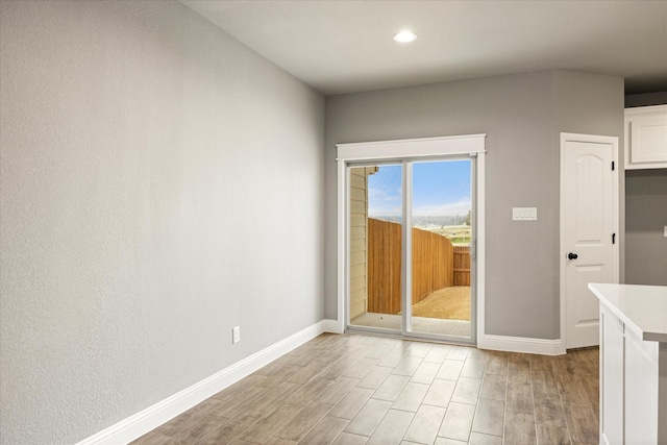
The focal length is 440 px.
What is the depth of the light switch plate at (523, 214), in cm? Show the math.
Endpoints: (512, 214), (537, 214)
Actual size ~ 24.2 cm
Size in pixels = 537 - 512 = 25 px
Depth = focal length * actual size / size in pixels = 440 * 24.2 / 25 = 425.9 cm
